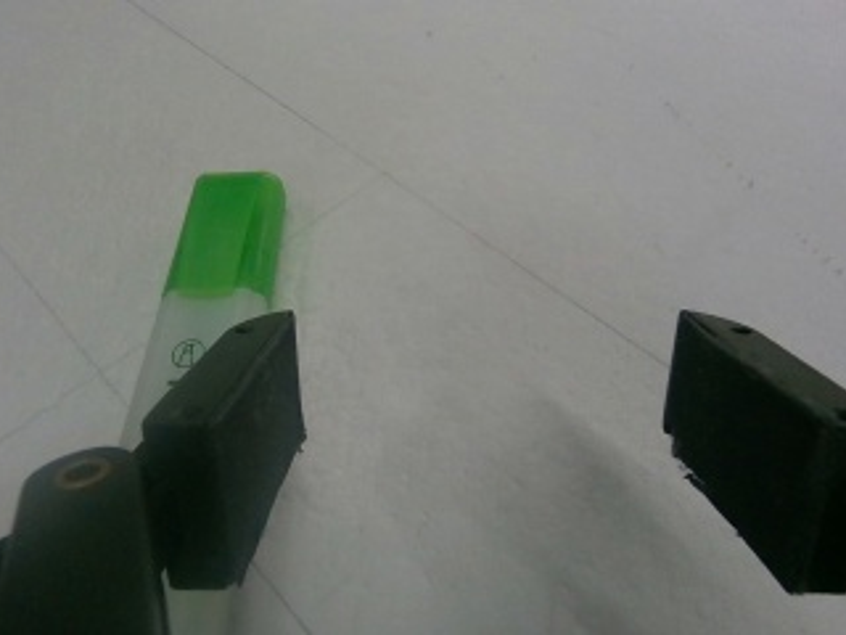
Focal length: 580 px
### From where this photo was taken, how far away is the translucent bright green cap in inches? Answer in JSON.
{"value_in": 5.4}

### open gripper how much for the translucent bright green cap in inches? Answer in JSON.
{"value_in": 0.9}

